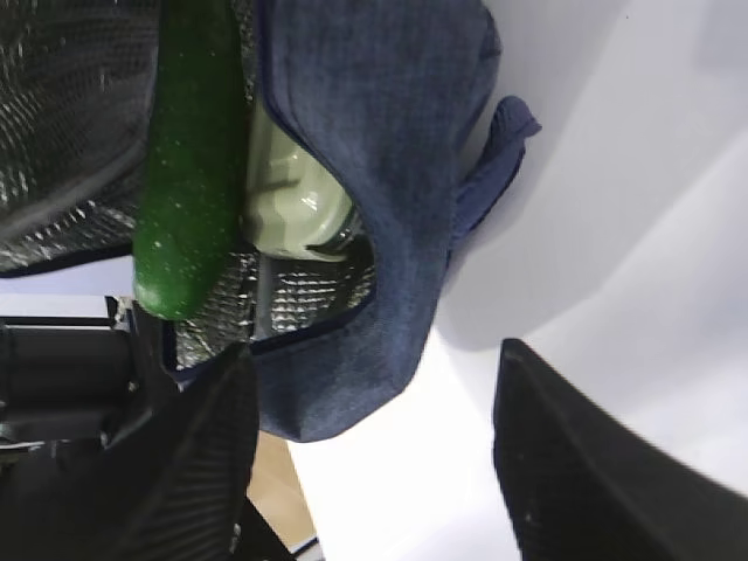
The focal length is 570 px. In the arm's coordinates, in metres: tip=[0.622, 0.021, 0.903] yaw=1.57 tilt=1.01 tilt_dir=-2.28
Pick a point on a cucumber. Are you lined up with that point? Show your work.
Cucumber: at (185, 236)
Where the gripper would land if lowered straight down: (639, 365)
Offset right in the image ≈ -0.136 m
Offset up in the image ≈ 0.054 m
Image right, in the arm's axes = (cos(yaw), sin(yaw)) = (cos(1.57), sin(1.57)) = (0.001, 1.000)
Image up, in the arm's axes = (-sin(yaw), cos(yaw)) = (-1.000, 0.001)
Move = offset right * image right + offset up * image up = -0.136 * (0.001, 1.000) + 0.054 * (-1.000, 0.001) = (-0.054, -0.136) m
Target = tip + move = (0.622, 0.021) + (-0.054, -0.136) = (0.568, -0.115) m
Distance to move = sqrt((-0.054)^2 + (-0.136)^2) = 0.146 m
Lined up (within 0.02 m)? 0.146 >= 0.02, so no
